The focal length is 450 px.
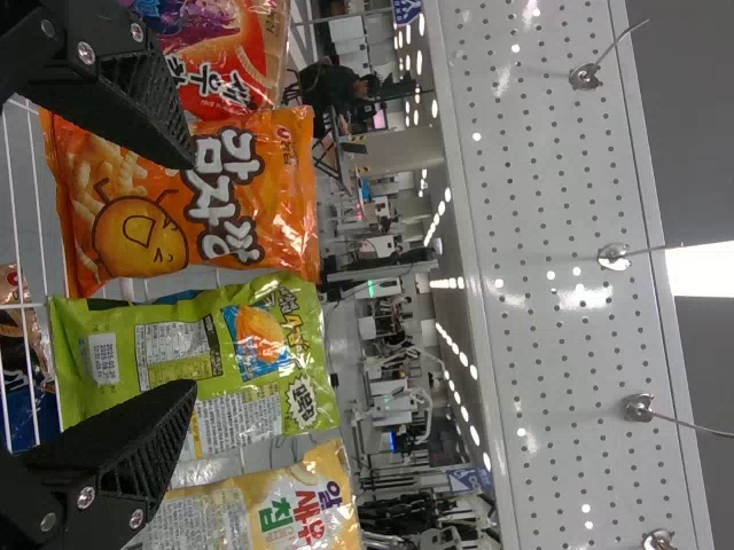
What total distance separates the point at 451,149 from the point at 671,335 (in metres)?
0.274

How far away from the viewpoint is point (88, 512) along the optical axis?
9.7 cm

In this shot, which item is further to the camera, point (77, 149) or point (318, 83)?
point (318, 83)

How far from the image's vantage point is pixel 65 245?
15.16 inches

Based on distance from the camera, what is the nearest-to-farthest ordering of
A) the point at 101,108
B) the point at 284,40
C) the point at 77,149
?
the point at 101,108 < the point at 77,149 < the point at 284,40

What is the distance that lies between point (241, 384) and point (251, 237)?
0.427 ft

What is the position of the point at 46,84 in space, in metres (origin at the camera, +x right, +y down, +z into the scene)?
(-0.079, -0.046, 0.108)

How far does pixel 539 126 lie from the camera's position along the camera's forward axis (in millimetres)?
430

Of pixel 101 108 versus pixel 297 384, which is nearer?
pixel 101 108

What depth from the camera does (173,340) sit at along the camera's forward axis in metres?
0.376

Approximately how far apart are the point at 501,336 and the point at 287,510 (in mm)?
253

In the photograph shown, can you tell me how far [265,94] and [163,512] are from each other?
39.4 centimetres

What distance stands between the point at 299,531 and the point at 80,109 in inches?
15.38

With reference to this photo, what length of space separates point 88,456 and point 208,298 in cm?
31.1

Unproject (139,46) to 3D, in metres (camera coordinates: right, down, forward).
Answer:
(-0.064, -0.062, 0.123)

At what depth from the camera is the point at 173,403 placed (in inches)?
5.80

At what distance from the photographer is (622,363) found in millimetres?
423

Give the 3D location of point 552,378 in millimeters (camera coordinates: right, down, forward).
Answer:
(170, 101, 426)

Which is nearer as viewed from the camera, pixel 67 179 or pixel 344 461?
pixel 67 179

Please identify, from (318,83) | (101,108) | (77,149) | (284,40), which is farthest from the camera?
(318,83)

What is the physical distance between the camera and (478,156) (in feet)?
1.430

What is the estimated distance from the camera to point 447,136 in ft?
1.437

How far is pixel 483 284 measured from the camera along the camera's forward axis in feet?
1.421
